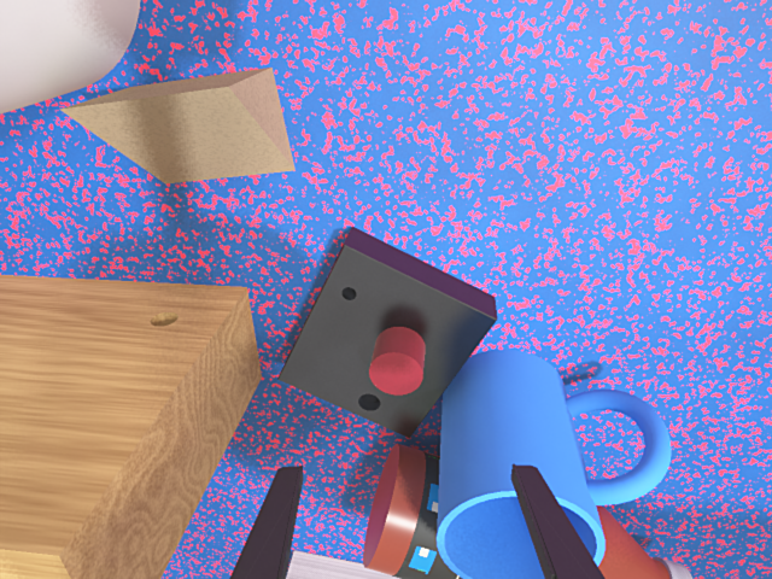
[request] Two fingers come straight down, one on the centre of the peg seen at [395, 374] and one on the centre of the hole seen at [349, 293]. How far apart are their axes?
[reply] ~4 centimetres
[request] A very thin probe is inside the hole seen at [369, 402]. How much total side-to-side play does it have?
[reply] ~1 centimetre
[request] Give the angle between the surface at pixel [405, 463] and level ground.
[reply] ~85 deg
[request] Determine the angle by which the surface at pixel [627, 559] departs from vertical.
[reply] ~19 deg
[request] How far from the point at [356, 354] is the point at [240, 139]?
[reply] ~11 centimetres
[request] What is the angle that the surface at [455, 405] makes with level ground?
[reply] ~90 deg
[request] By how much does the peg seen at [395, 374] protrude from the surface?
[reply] ~2 centimetres
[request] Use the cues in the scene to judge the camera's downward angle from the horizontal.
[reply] ~59 deg
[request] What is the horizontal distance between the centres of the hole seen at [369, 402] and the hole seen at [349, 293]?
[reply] ~7 centimetres
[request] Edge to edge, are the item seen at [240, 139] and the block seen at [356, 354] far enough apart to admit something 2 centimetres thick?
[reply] Yes
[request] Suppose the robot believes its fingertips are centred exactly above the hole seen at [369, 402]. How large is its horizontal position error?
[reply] ~7 centimetres
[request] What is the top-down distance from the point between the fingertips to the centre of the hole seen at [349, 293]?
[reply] ~4 centimetres
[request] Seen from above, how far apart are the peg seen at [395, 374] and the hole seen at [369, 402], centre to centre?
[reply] ~4 centimetres
